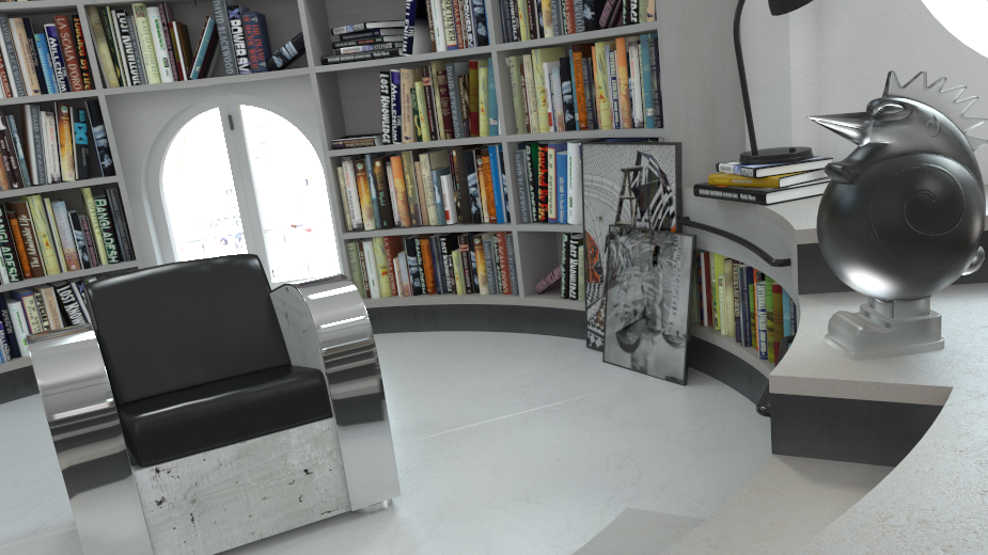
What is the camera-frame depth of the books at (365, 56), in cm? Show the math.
Edge pixels: (321, 61), (400, 51)
Real size parallel to the image plane: about 37.4 cm
Size in pixels = sqrt((400 - 321)^2 + (61 - 51)^2) = 80 px
Focal length: about 950 px
Distance from the camera = focal length * real size / size in pixels = 950 * 37.4 / 80 = 444.1 cm
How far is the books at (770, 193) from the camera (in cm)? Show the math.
Edge pixels: (694, 195), (824, 190)
Real size parallel to the image plane: about 42.6 cm
Size in pixels = sqrt((824 - 694)^2 + (195 - 190)^2) = 130 px
Distance from the camera = focal length * real size / size in pixels = 950 * 42.6 / 130 = 311.3 cm
